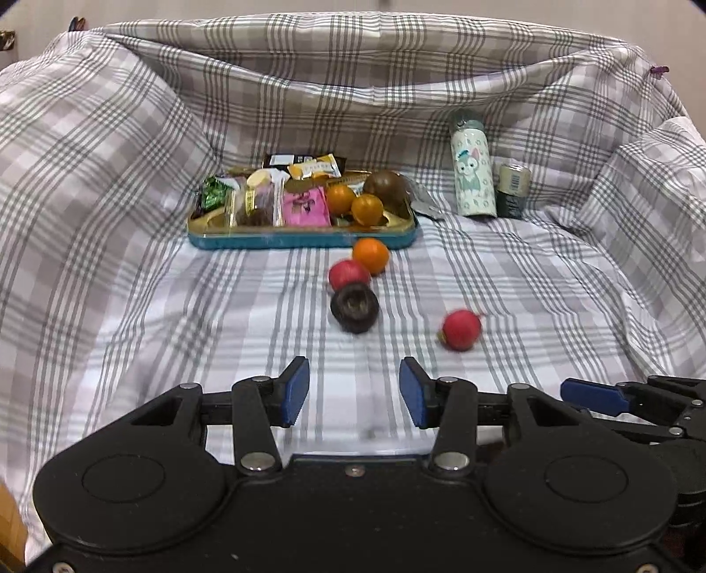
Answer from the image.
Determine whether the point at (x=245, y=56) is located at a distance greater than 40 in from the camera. No
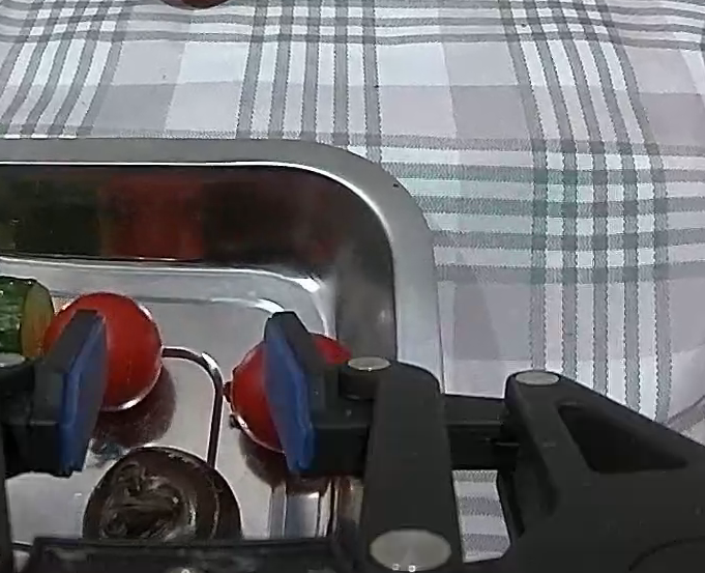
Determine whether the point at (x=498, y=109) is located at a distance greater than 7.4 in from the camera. Yes
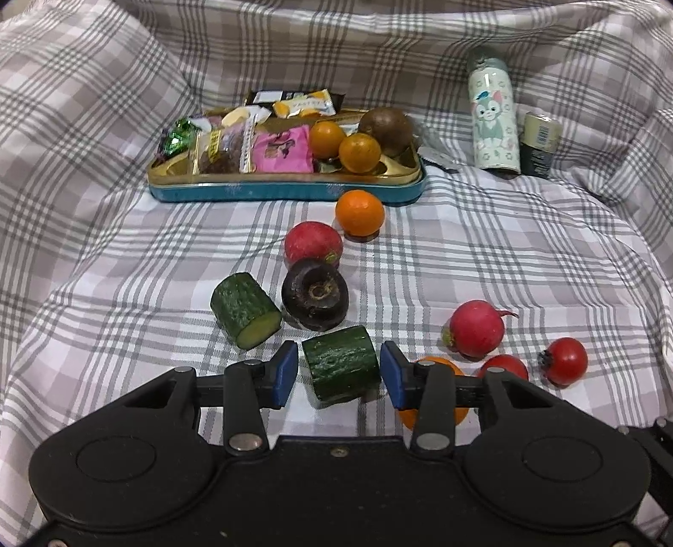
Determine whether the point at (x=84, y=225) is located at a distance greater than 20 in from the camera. No
